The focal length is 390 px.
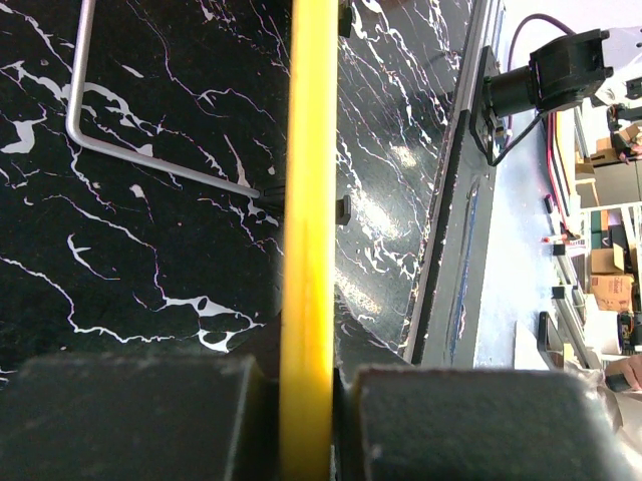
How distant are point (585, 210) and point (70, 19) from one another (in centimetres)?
476.7

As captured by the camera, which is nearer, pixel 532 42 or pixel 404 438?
pixel 404 438

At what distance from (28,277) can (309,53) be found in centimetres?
14.5

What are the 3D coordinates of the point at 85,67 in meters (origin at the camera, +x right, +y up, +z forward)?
(-0.107, 0.080, 0.174)

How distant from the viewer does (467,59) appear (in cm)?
57.4

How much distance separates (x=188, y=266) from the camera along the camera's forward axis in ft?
0.669

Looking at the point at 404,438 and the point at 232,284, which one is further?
the point at 232,284

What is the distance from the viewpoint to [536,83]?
53.4 cm

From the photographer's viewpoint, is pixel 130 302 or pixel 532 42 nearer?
pixel 130 302

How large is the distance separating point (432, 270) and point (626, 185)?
15.058 feet

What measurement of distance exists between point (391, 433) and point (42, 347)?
0.166m

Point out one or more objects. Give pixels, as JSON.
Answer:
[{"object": "grey wire stand", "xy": [150, 160]}]

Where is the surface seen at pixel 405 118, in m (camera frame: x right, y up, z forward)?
(0.086, 0.130, 0.405)

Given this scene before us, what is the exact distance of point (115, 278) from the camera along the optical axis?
176 mm

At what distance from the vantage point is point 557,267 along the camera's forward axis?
90.7 cm

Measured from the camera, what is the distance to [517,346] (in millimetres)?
613

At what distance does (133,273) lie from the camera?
18.3 cm

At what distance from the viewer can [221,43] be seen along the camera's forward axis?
0.233 meters
